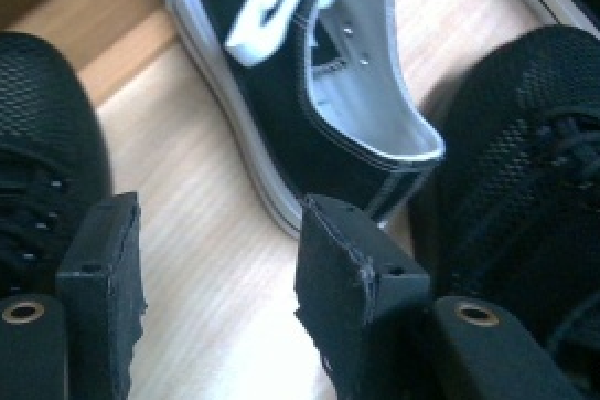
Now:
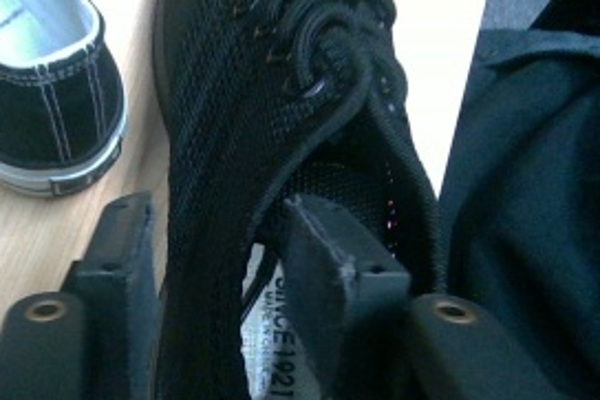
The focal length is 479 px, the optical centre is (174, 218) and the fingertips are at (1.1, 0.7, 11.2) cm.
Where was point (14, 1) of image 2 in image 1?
[321, 94]
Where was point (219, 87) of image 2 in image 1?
[517, 211]
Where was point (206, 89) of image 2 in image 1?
[500, 208]
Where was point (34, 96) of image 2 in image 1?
[380, 177]
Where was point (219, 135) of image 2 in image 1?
[519, 246]
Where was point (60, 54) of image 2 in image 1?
[419, 157]
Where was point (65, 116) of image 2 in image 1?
[389, 196]
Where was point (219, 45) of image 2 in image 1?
[515, 181]
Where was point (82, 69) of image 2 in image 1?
[422, 171]
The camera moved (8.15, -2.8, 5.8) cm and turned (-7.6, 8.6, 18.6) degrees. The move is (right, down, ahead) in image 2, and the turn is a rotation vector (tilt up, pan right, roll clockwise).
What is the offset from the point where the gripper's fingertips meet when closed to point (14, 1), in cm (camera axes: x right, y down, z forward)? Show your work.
Match in image 1: (321, 94)
Lens distortion: small
With the camera's turn undone = (321, 94) rotated by (7.6, -8.6, -18.6) degrees = (194, -2)
Disparity in x = 194 - 14 = 180 px
Pixels from centre = 194 - 174 = 20 px
Depth = (focal length · move right - pixels from centre · move ahead) / disparity = (479 · 8.15 - 20 · 5.8) / 180 = (3903.85 - 116) / 180 = 3787.85 / 180 = 21.0 cm
Right of the camera = (x - centre x) · depth / focal length = (14 - 174) · 21.0 / 479 = -7.0 cm
Down from the camera = (y - centre y) · depth / focal length = (1 - 218) · 21.0 / 479 = -9.5 cm
From the fingertips = (right, down, depth) - fingertips = (-7.0, -9.5, 21.0) - (1.1, 0.7, 11.2) = (-8.1, -10.2, 9.8) cm
Between the fingers? no
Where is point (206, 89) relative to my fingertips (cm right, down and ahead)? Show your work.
Match in image 1: (500, 208)
Lens distortion: small
With the camera's turn undone = (500, 208) rotated by (7.6, -8.6, -18.6) degrees = (383, 61)
Disparity in x = 383 - 206 = 177 px
Pixels from centre = 383 - 174 = 209 px
Depth = (focal length · move right - pixels from centre · move ahead) / disparity = (479 · 8.15 - 209 · 5.8) / 177 = (3903.85 - 1212.2) / 177 = 2691.65 / 177 = 15.2 cm
Right of the camera = (x - centre x) · depth / focal length = (206 - 174) · 15.2 / 479 = 1.0 cm
Down from the camera = (y - centre y) · depth / focal length = (89 - 218) · 15.2 / 479 = -4.1 cm
From the fingertips = (right, down, depth) - fingertips = (1.0, -4.1, 15.2) - (1.1, 0.7, 11.2) = (-0.1, -4.8, 4.0) cm
Between the fingers? no
